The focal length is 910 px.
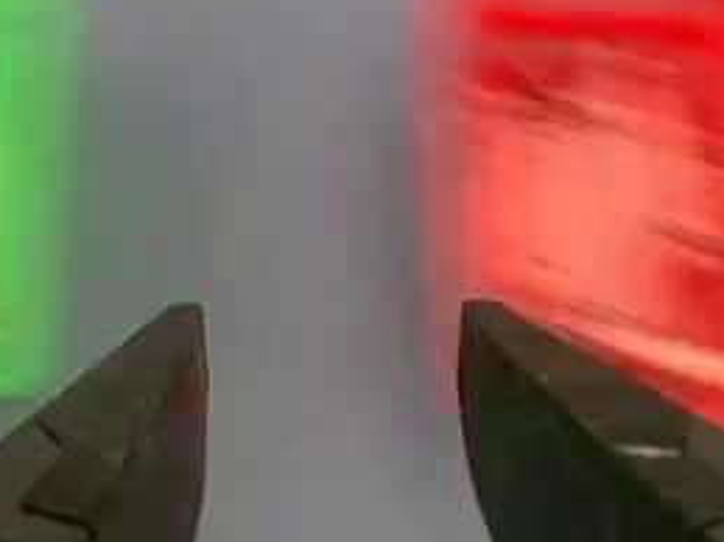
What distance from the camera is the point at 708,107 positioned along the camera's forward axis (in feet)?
1.047

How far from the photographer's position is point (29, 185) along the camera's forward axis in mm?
297

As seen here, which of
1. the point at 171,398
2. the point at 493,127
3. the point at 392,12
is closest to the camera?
the point at 171,398

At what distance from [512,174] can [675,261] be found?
0.055 metres

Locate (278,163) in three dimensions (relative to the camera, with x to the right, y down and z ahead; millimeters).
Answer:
(-29, -37, 310)

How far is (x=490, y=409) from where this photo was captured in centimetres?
10.2

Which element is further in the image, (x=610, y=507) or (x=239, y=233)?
(x=239, y=233)

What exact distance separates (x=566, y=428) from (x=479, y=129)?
22.0cm

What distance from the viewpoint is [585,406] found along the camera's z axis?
81mm

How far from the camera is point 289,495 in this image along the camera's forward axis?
0.896ft

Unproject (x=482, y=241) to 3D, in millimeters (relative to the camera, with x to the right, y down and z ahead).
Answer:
(36, -9, 283)

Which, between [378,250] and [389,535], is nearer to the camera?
[389,535]

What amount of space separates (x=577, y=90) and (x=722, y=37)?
1.96 inches

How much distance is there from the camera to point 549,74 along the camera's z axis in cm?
31.2

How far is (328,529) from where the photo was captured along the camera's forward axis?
271mm

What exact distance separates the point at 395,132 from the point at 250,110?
0.052m

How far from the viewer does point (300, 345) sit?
28.9 centimetres

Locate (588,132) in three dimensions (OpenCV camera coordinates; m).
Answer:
(0.073, -0.046, 0.304)

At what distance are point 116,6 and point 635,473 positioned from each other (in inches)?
11.84

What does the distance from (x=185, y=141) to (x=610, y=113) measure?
0.472 feet

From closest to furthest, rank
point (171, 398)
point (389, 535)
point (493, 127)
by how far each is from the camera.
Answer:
point (171, 398), point (389, 535), point (493, 127)

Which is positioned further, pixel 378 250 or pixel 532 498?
pixel 378 250

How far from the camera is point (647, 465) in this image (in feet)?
0.232
